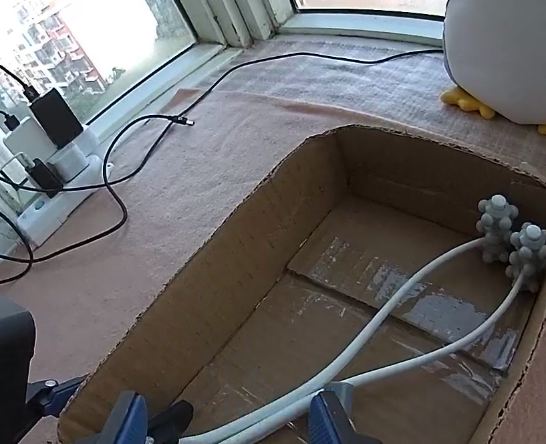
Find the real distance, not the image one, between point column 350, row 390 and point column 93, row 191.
Straight line: 371 mm.
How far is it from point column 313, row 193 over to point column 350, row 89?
Around 199 mm, point to point.
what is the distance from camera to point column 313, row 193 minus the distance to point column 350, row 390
It's 88 mm farther away.
